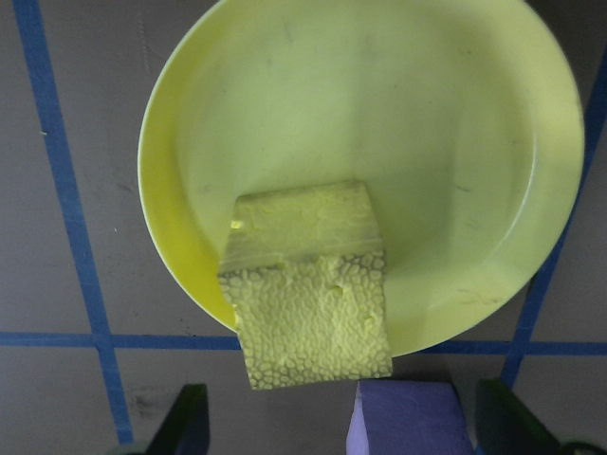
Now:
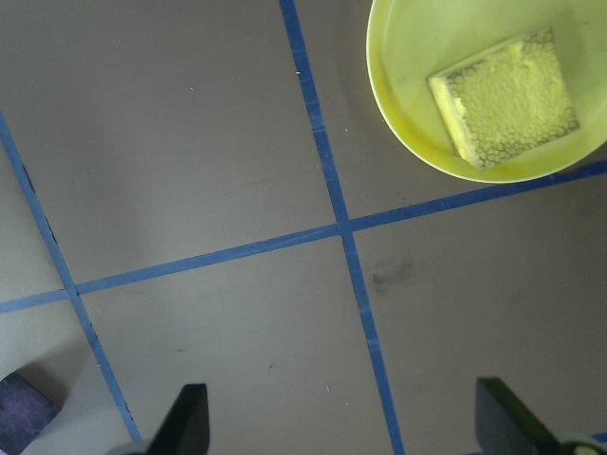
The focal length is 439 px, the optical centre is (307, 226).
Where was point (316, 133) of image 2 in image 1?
[69, 222]
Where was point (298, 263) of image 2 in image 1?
[36, 365]
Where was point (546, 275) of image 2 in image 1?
[344, 432]
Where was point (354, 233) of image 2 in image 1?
[116, 350]
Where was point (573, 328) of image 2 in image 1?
out of view
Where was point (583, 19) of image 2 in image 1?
[464, 185]
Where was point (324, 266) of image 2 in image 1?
[73, 376]
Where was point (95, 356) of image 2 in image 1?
out of view
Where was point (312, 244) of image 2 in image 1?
[57, 349]
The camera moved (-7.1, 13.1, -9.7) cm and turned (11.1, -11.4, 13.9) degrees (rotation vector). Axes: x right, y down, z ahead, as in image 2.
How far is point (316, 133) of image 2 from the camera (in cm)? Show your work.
Match in image 1: (69, 222)
Lens distortion: small
With the camera's turn undone = (69, 222) rotated by (-11.1, 11.4, -13.9) degrees = (182, 349)
Shift in y = 349 - 133 = 216 px
Pixels from centre = 349 - 226 = 123 px
Depth = (focal length * move down - pixels from centre * move ahead) / shift = (439 * 13.1 - 123 * (-9.7)) / 216 = (5750.9 - (-1193.1)) / 216 = 6944 / 216 = 32.1 cm
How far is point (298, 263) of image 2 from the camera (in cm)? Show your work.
Match in image 1: (36, 365)
Lens distortion: small
With the camera's turn undone = (36, 365) rotated by (-11.1, 11.4, -13.9) degrees = (175, 500)
Shift in y = 500 - 263 = 237 px
Pixels from centre = 500 - 226 = 274 px
Depth = (focal length * move down - pixels from centre * move ahead) / shift = (439 * 13.1 - 274 * (-9.7)) / 237 = (5750.9 - (-2657.8)) / 237 = 8408.7 / 237 = 35.5 cm
